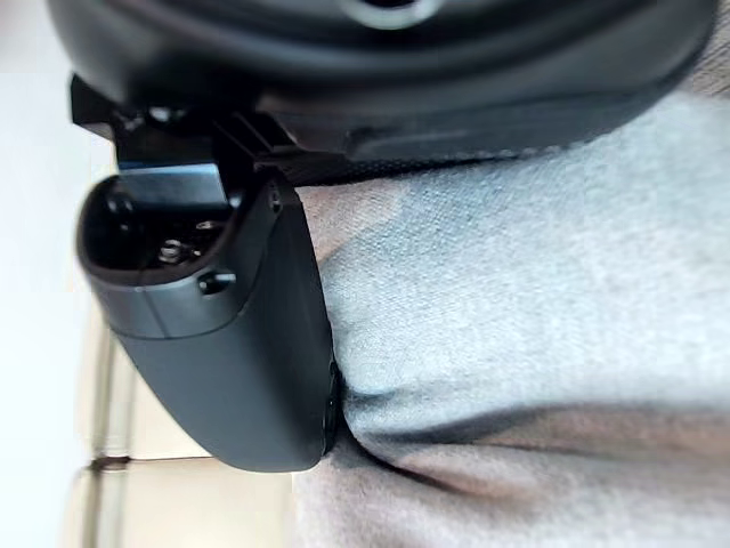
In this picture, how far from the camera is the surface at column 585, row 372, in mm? 59 mm
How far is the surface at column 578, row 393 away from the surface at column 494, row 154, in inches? 1.7 in
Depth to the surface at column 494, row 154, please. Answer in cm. 6.0 cm
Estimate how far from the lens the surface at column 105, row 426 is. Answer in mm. 726 mm
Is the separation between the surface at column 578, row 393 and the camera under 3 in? yes
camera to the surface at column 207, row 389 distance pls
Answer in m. 0.055 m
